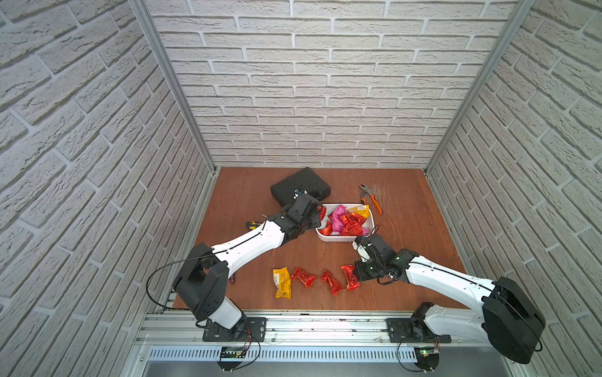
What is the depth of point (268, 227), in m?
0.582
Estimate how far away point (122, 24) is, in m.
0.658
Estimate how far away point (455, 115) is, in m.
1.012
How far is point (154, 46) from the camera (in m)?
0.783
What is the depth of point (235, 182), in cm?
117.7
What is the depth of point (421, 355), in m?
0.726
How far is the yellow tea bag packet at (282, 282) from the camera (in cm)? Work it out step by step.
Endpoints: (280, 267), (284, 297)
Real size ≈ 10.5 cm
Apparent size = √((284 - 280)² + (297 - 267)²) = 30 px
Focal length ≈ 230 px
Depth = focal length · real size / apparent size = 230 · 10.5 / 30 = 80.5 cm
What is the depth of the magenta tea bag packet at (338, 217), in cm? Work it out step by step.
Endpoints: (334, 230), (341, 204)
Real size ≈ 11.4 cm
Apparent size = √((341 - 334)² + (230 - 204)²) = 27 px
Depth = focal length · real size / apparent size = 230 · 11.4 / 27 = 97.1 cm
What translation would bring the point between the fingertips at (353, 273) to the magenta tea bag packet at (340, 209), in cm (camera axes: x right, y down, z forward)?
-3.2, -22.6, 13.3
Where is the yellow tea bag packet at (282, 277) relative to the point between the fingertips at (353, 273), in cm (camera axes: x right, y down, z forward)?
-26.2, 0.4, -3.6
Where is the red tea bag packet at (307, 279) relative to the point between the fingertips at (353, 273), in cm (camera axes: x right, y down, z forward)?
-17.2, 1.6, -2.2
